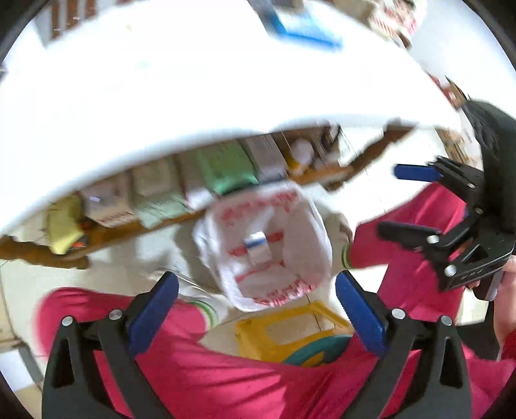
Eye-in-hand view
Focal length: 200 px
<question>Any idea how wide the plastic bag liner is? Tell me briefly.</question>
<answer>Maybe 250 millimeters.</answer>
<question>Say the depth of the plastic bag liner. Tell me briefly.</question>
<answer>482 millimeters.</answer>
